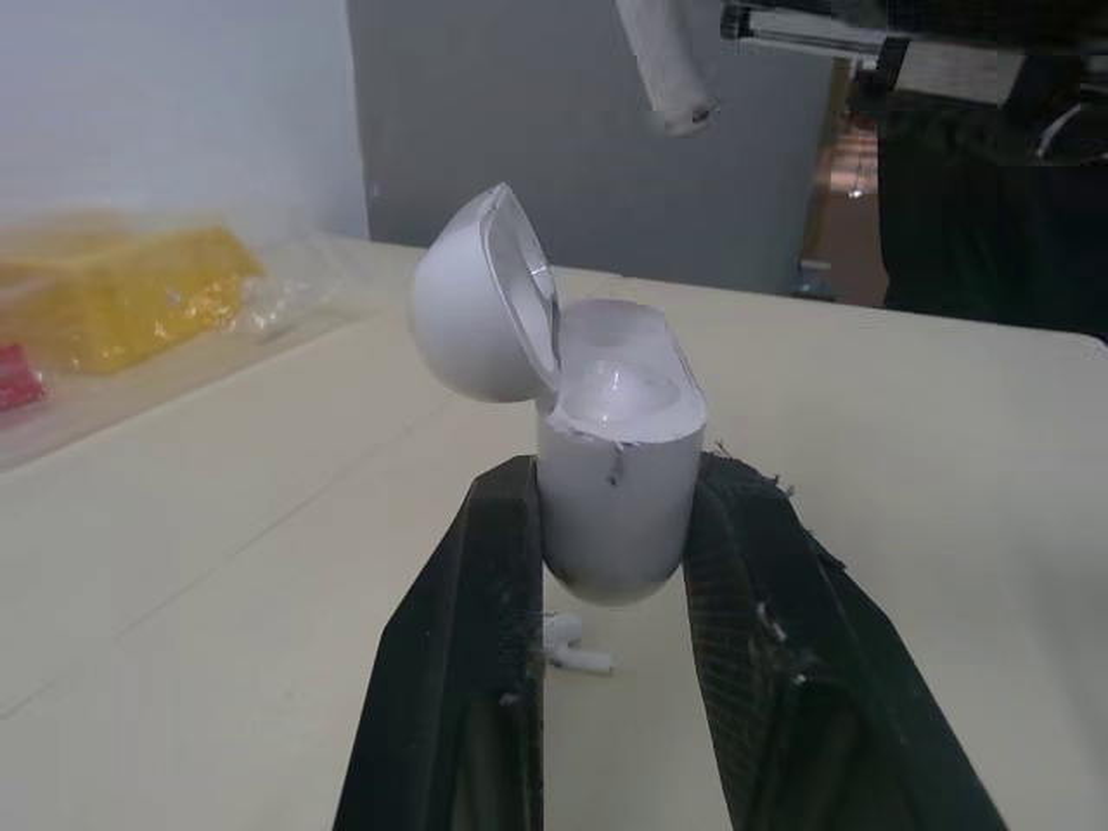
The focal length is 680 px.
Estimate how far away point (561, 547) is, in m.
0.084
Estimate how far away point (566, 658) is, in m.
0.221
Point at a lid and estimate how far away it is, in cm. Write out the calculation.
Pixel: (482, 310)
Endpoints: (449, 223), (520, 400)
Size in the image = √((520 - 449)² + (400 - 223)²) = 191 px
Physical size ≈ 2.2 cm
Distance from the camera = focal length × physical size / size in the image = 680 × 2.2 / 191 = 7.8 cm
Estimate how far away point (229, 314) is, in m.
0.484
